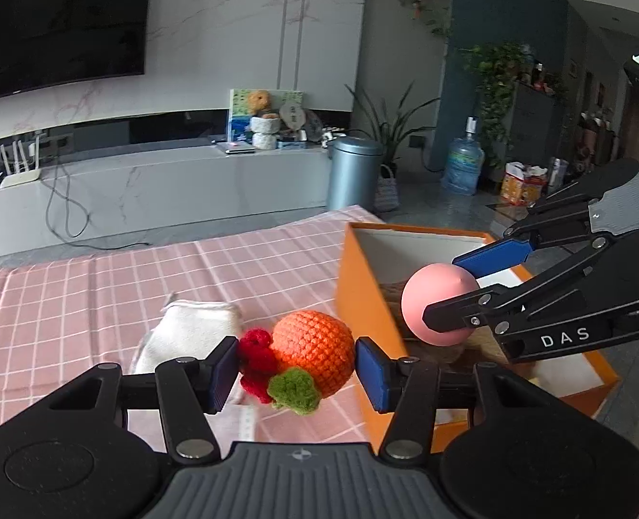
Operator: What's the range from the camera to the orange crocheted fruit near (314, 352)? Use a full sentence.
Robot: The photo places the orange crocheted fruit near (314, 352) at a depth of 13.5cm.
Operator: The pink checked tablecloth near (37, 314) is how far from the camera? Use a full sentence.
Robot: The z-distance from the camera to the pink checked tablecloth near (37, 314) is 36.5cm.
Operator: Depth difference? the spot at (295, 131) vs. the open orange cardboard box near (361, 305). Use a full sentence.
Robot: Measured from the camera, the spot at (295, 131) sits behind the open orange cardboard box near (361, 305) by 139.0cm.
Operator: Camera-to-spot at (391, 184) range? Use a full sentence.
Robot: The range from the camera to the spot at (391, 184) is 190.7cm.
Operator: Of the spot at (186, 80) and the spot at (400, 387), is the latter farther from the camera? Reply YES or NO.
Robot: NO
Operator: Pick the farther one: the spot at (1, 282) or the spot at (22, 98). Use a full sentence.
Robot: Of the spot at (1, 282) and the spot at (22, 98), the more remote from the camera is the spot at (22, 98).
